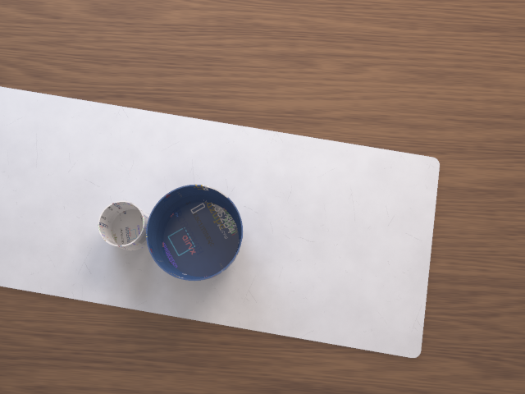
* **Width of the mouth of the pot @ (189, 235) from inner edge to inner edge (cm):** 10.4
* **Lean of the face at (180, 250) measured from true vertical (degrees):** 90
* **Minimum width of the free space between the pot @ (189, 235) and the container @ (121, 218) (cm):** 0.8
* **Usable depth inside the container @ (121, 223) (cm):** 4.6
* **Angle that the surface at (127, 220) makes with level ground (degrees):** 0
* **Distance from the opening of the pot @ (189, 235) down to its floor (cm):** 6.5
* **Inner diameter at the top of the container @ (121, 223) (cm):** 5.0
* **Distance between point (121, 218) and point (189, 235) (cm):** 8.8
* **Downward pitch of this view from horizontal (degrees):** 78
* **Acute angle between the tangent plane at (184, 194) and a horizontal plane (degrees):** 86
